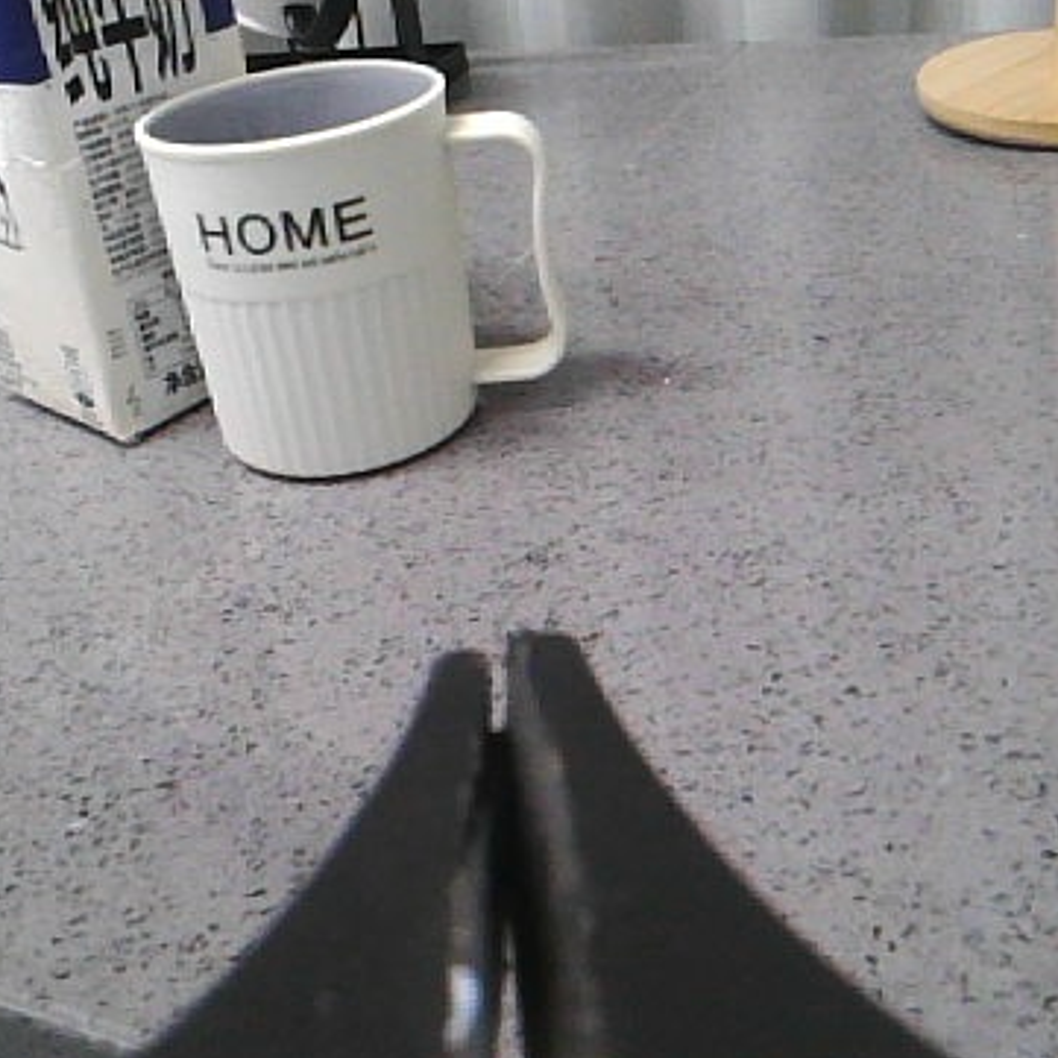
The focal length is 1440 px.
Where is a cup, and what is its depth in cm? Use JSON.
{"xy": [303, 183], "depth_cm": 34.9}
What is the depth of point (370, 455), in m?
0.39
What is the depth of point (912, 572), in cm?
32.1
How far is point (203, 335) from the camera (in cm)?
38.9
